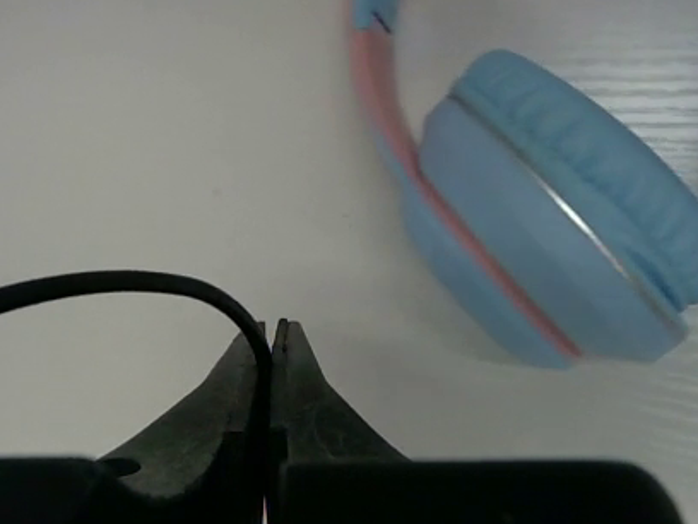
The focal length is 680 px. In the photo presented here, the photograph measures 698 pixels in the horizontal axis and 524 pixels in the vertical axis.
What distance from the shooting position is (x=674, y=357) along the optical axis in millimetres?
211

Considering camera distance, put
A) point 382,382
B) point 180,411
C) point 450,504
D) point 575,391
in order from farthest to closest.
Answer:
point 382,382
point 575,391
point 180,411
point 450,504

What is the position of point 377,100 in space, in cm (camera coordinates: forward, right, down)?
(19.4, 0.8, -4.6)

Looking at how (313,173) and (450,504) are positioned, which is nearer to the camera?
(450,504)

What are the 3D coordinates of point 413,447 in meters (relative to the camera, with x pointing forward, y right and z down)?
(0.239, 0.022, 0.065)

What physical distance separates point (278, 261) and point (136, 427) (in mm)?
97

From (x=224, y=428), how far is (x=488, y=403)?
0.158m

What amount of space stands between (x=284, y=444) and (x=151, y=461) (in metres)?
0.016

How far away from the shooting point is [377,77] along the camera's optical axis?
0.651 ft

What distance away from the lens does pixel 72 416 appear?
0.952ft

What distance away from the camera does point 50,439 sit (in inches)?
11.61

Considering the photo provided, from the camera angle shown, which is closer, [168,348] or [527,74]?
[527,74]

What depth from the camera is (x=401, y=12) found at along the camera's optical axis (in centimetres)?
23.3

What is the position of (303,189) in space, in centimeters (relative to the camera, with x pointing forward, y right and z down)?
(24.9, -1.7, -2.7)

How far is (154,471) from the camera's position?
7.0 cm

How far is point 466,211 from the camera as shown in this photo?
16.2 cm

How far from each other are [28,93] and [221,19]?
102 millimetres

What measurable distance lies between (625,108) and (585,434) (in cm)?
10.2

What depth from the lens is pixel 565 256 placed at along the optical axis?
150 millimetres

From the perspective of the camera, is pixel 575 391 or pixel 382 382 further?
pixel 382 382

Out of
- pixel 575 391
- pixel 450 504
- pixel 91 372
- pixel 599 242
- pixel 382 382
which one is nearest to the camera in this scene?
pixel 450 504

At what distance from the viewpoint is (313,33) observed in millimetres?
245

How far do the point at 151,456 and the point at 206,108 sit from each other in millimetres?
205
